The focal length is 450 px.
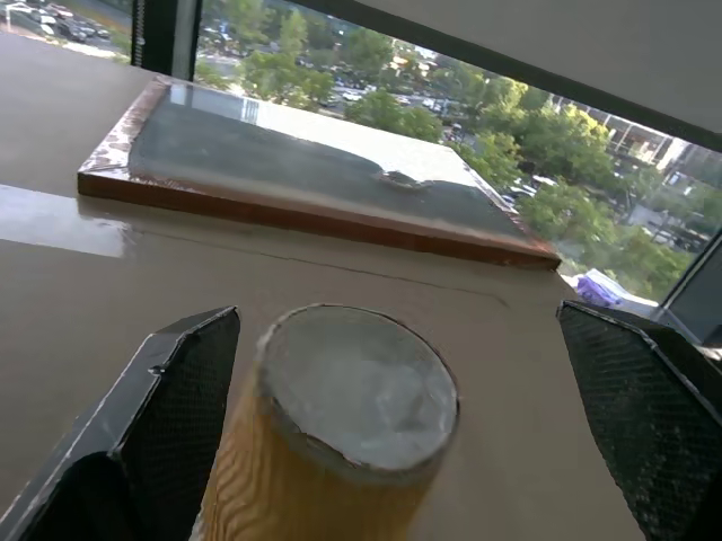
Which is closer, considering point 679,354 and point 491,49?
point 679,354

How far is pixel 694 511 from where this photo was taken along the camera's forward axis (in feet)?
0.206

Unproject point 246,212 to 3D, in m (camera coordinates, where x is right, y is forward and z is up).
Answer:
(-0.072, 0.300, 0.040)

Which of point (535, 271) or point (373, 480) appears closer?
point (373, 480)

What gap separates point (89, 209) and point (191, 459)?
0.781 feet

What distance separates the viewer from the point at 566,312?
97 millimetres

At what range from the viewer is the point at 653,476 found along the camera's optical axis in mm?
70

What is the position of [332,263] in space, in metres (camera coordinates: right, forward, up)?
(-0.014, 0.291, 0.006)

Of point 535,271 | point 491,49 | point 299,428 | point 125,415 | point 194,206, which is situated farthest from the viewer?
point 491,49

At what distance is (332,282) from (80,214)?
5.83 inches

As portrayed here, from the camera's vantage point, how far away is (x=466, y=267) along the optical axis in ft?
1.130

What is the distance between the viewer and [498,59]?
78.9 cm

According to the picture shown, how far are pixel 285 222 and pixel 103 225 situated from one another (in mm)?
112

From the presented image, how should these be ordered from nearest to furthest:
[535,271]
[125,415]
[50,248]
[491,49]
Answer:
[125,415]
[50,248]
[535,271]
[491,49]

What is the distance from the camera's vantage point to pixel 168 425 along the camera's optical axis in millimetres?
67

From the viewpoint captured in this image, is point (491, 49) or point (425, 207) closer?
point (425, 207)

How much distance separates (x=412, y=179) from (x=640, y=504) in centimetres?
40.1

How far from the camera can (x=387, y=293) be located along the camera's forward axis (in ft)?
0.910

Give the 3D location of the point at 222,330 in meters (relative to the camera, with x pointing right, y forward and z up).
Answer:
(-0.026, 0.090, -0.012)

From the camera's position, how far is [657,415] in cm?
7.0

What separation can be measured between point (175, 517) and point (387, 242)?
0.283 m

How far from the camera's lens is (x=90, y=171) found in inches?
10.57

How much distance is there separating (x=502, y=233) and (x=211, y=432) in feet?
1.194
